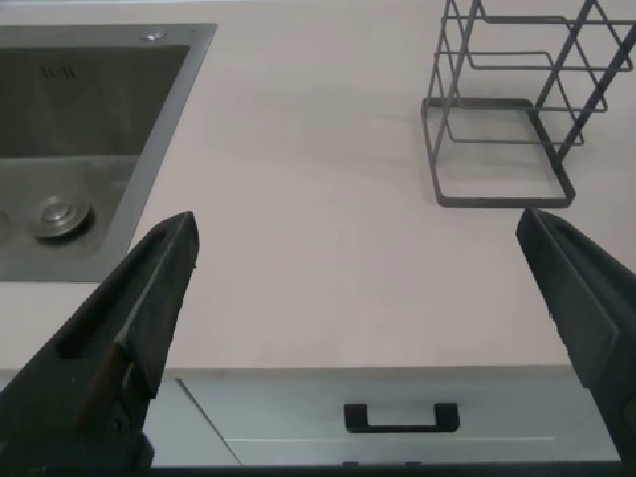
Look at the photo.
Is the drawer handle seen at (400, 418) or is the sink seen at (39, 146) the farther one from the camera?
The sink
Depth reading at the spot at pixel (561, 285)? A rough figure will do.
0.10 meters
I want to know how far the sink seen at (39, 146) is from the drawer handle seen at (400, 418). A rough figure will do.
0.69 meters
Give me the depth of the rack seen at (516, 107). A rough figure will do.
0.47 meters
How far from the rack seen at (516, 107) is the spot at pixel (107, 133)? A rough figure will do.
0.59 meters
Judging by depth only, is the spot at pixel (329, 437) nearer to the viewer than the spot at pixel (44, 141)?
Yes
